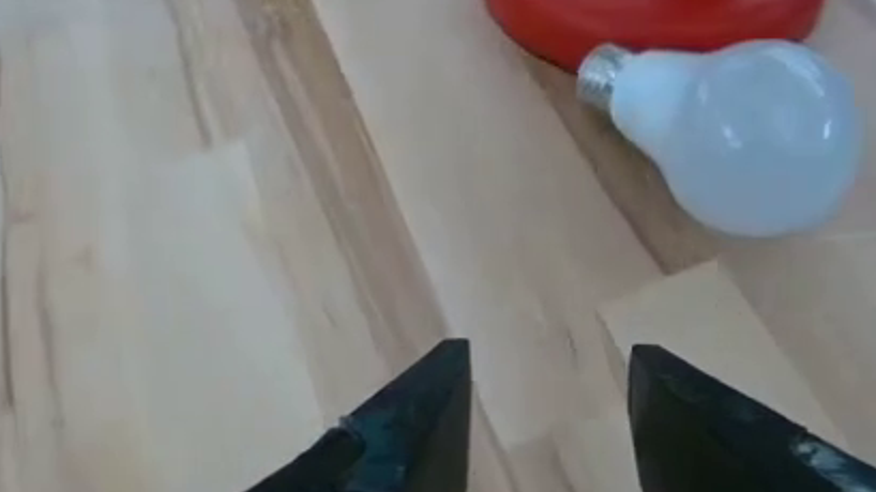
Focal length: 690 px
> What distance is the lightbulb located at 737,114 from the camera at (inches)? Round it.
8 inches
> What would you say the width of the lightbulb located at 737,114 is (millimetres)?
69 millimetres
